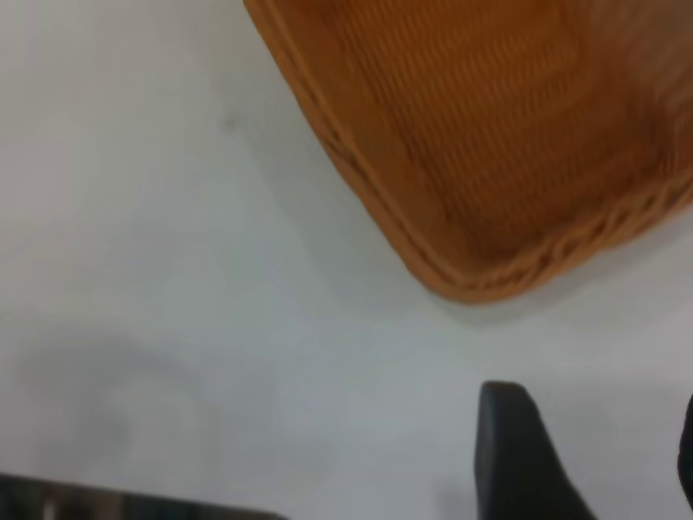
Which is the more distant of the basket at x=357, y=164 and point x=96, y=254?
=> Point x=96, y=254.
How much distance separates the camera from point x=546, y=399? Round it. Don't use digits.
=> Fourteen inches.
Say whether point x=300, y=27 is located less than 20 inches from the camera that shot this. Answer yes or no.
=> Yes.
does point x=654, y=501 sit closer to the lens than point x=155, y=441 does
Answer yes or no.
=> Yes.
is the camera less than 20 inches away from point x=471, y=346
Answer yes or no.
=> Yes.
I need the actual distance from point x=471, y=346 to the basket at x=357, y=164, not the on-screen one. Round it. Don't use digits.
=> Five inches.
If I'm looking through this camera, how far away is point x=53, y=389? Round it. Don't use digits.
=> Sixteen inches.
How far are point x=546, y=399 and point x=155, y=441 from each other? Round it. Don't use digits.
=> Nine inches.
